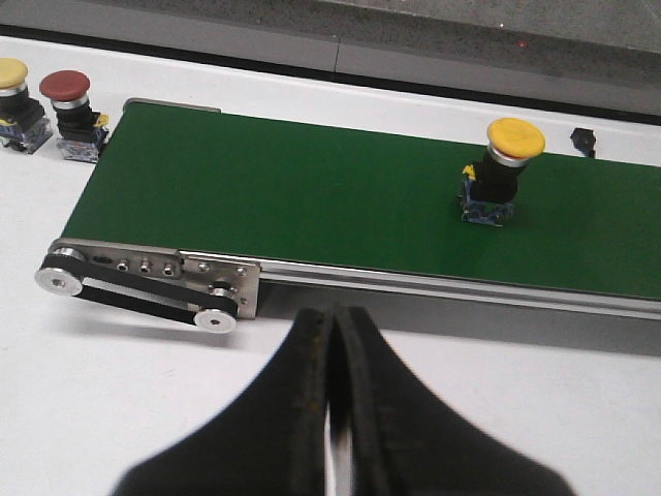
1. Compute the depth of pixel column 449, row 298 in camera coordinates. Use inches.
Approx. 14.0 inches
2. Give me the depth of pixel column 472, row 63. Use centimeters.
Approx. 58.0 centimeters
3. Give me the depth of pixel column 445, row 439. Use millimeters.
Approx. 66 millimeters
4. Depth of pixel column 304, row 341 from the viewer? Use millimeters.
Approx. 99 millimeters
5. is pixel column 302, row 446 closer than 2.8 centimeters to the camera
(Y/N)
N
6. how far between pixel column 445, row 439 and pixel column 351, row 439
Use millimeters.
Approx. 16 millimeters
